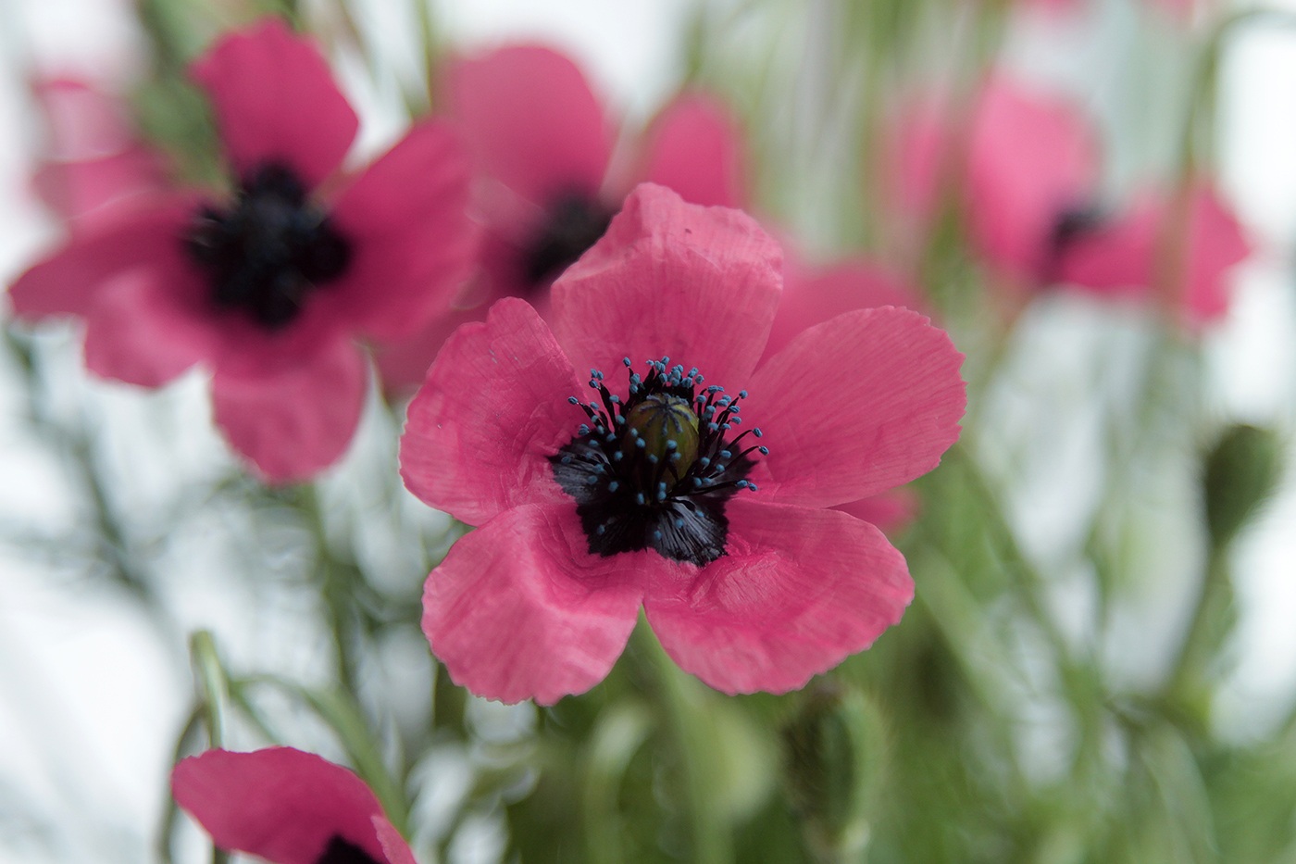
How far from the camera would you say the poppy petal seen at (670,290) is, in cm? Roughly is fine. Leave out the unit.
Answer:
16
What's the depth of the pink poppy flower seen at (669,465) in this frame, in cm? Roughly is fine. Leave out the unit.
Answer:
17
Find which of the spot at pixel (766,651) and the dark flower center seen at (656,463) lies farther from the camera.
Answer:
dark flower center seen at (656,463)
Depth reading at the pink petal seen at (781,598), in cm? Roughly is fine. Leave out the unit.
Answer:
15
